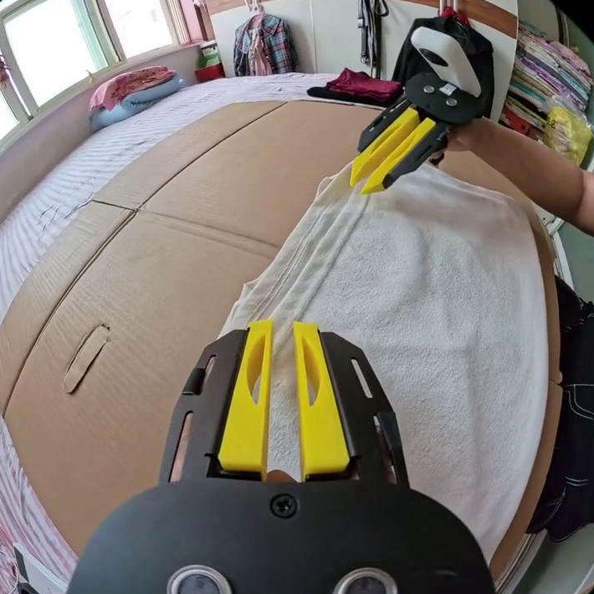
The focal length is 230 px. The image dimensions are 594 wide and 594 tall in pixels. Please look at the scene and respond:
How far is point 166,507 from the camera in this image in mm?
36

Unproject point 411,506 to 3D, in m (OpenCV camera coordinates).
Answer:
(0.031, 0.052, 0.041)

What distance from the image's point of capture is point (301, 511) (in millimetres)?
40

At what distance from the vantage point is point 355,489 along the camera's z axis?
0.151ft

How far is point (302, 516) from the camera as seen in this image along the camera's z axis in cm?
3.9

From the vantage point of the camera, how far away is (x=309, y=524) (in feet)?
0.12

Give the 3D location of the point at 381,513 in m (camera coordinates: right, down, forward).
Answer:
(0.022, 0.051, 0.040)

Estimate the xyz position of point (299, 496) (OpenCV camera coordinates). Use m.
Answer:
(0.002, 0.048, 0.044)

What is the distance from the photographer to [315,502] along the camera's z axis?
0.140ft

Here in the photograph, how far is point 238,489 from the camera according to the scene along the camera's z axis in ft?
0.15

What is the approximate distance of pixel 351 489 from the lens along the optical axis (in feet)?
0.15

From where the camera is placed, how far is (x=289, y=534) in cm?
3.5
